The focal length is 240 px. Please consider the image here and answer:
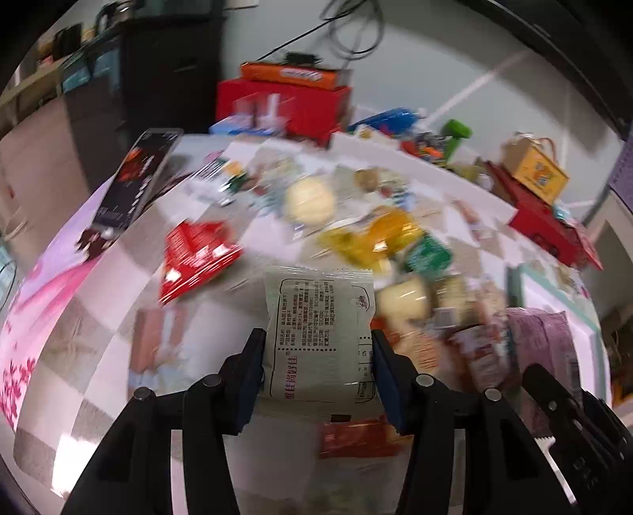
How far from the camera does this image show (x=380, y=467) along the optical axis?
0.133 m

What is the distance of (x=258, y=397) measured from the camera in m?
0.093

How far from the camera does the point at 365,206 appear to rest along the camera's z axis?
31.1cm

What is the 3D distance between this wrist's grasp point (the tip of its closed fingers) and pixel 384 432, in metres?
0.087

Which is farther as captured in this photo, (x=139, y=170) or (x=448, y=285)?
(x=139, y=170)

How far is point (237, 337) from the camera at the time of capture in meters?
0.182

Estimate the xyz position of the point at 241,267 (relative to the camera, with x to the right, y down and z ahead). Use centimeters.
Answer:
(-6.9, -0.4, 22.1)

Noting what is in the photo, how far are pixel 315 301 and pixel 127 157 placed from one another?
33.6 centimetres

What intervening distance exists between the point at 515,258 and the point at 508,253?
0.061 feet

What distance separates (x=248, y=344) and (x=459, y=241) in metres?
0.328

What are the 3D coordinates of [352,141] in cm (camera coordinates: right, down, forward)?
(6.6, -23.4, 38.6)

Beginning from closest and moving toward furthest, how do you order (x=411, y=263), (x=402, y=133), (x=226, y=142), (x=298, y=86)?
(x=411, y=263) → (x=226, y=142) → (x=298, y=86) → (x=402, y=133)

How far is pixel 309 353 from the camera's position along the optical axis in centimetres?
10.3

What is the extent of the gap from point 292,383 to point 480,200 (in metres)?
0.482

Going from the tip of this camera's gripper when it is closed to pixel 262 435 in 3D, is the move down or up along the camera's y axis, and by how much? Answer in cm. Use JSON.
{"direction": "down", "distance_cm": 7.9}

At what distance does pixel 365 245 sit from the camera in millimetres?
219

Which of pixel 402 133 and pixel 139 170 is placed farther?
pixel 402 133

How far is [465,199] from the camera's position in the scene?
392 millimetres

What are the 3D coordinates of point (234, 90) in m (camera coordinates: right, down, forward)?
(-0.195, -0.436, 0.441)

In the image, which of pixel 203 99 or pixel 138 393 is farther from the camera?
pixel 203 99

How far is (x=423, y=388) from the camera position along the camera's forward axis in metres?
0.069

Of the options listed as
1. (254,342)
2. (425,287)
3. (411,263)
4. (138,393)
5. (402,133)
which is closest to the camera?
(138,393)

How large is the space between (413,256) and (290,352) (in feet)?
0.593

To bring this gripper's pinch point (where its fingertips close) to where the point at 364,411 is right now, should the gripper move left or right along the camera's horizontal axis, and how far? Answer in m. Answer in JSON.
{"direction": "right", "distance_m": 0.023}

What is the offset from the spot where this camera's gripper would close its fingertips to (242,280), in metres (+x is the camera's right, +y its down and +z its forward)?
(-0.066, -0.028, 0.083)

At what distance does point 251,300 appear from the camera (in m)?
0.203

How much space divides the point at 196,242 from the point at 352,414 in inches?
6.18
